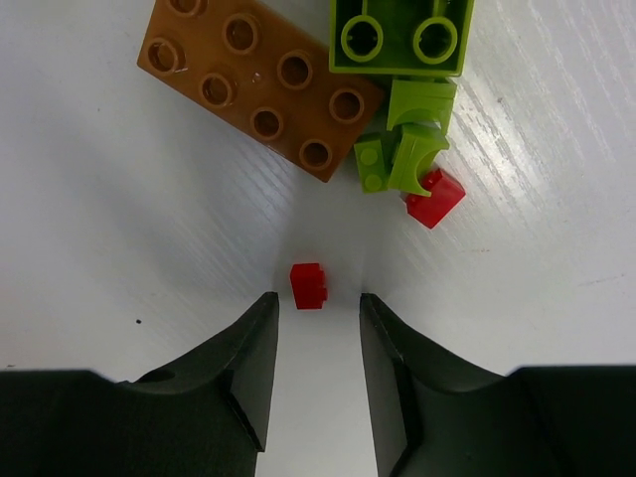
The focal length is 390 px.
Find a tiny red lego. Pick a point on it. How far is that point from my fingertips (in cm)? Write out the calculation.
Where the fingertips would meet: at (317, 300), depth ≈ 14.9 cm
Tiny red lego: at (308, 277), depth ≈ 14.3 cm
Ahead = object depth − fingertip depth = 14.3 − 14.9 = -0.6 cm
Right of the fingertips ≈ -0.3 cm
Down from the fingertips ≈ -0.9 cm
Straight-line distance = √(ahead² + right² + down²) = √((-0.6)² + (-0.3)² + (-0.9)²) = 1.1 cm
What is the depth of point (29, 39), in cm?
11.6
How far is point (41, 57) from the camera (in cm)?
11.8
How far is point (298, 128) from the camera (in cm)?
11.0
